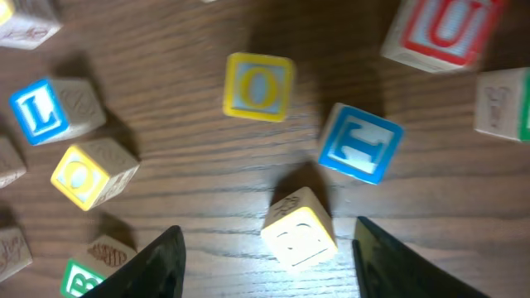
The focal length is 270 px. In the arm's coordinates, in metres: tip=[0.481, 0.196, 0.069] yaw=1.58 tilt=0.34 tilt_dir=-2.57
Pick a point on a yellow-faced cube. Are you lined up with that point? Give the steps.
Yellow-faced cube: at (296, 231)
Where the gripper would land: (284, 187)
Gap right in the image: about 0.010 m
Gap up in the image: about -0.014 m
Image right, in the arm's axes = (cos(yaw), sin(yaw)) = (cos(1.58), sin(1.58)) = (-0.009, 1.000)
Image up, in the arm's axes = (-sin(yaw), cos(yaw)) = (-1.000, -0.009)
Move = gap right * image right + gap up * image up = 0.010 * (-0.009, 1.000) + (-0.014) * (-1.000, -0.009) = (0.014, 0.010) m
Target = tip + move = (0.481, 0.196) + (0.014, 0.010) = (0.495, 0.206) m
Length of the move = sqrt(0.014^2 + 0.010^2) = 0.017 m
Lined up (within 0.02 m)? 0.017 < 0.02, so yes
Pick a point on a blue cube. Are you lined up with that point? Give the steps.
Blue cube: at (361, 136)
Where the gripper would land: (284, 187)
Gap right in the image: about 0.038 m
Gap up in the image: about 0.036 m
Image right, in the arm's axes = (cos(yaw), sin(yaw)) = (cos(1.58), sin(1.58)) = (-0.009, 1.000)
Image up, in the arm's axes = (-sin(yaw), cos(yaw)) = (-1.000, -0.009)
Move = gap right * image right + gap up * image up = 0.038 * (-0.009, 1.000) + 0.036 * (-1.000, -0.009) = (-0.036, 0.038) m
Target = tip + move = (0.481, 0.196) + (-0.036, 0.038) = (0.445, 0.234) m
Length of the move = sqrt((-0.036)^2 + 0.038^2) = 0.052 m
Lined up (within 0.02 m)? 0.052 >= 0.02, so no
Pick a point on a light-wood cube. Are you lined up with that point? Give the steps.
Light-wood cube: at (15, 256)
Where the gripper would land: (284, 187)
Gap right in the image: about -0.204 m
Gap up in the image: about -0.065 m
Image right, in the arm's axes = (cos(yaw), sin(yaw)) = (cos(1.58), sin(1.58)) = (-0.009, 1.000)
Image up, in the arm's axes = (-sin(yaw), cos(yaw)) = (-1.000, -0.009)
Move = gap right * image right + gap up * image up = -0.204 * (-0.009, 1.000) + (-0.065) * (-1.000, -0.009) = (0.067, -0.203) m
Target = tip + move = (0.481, 0.196) + (0.067, -0.203) = (0.548, -0.007) m
Length of the move = sqrt(0.067^2 + (-0.203)^2) = 0.214 m
Lined up (within 0.02 m)? 0.214 >= 0.02, so no
